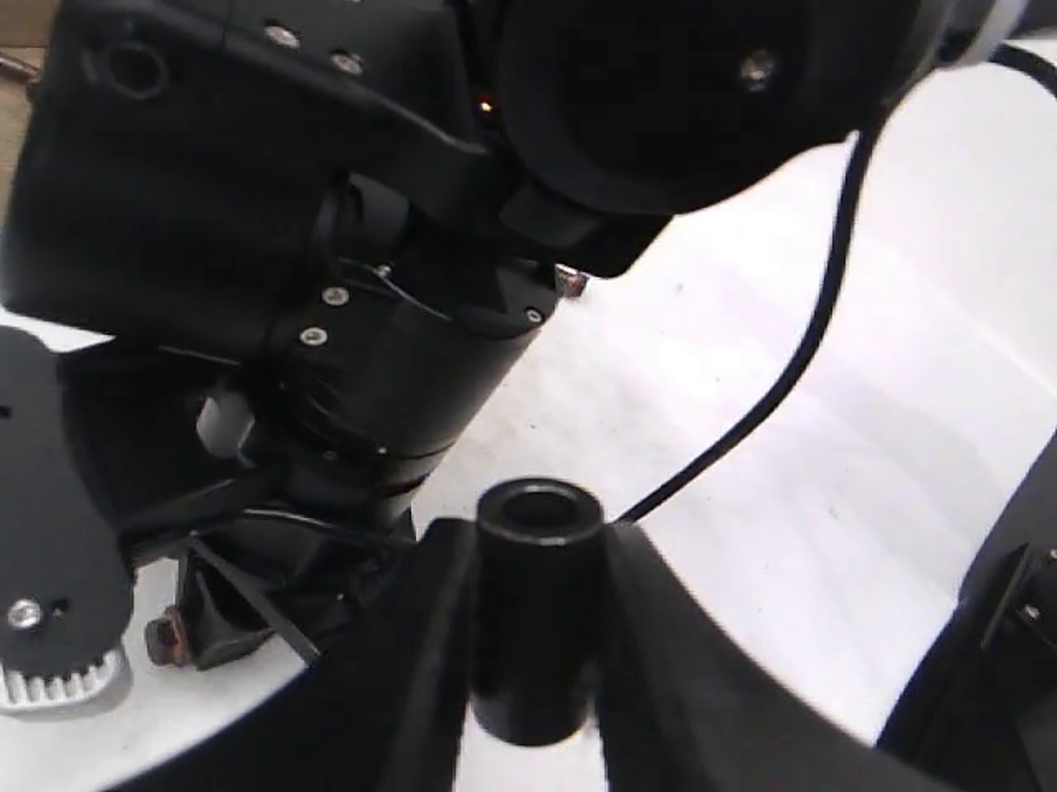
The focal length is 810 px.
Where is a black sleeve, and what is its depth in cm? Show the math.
Location: (539, 634)
Endpoints: (536, 746), (542, 477)
Apparent span = √((542 − 536)² + (746 − 477)²) = 269 px
Physical span ≈ 3.7 cm
Depth = focal length × physical span / apparent span = 810 × 3.7 / 269 = 11.1 cm
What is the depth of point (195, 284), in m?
0.14
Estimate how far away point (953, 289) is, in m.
0.72
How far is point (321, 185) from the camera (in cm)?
13.6
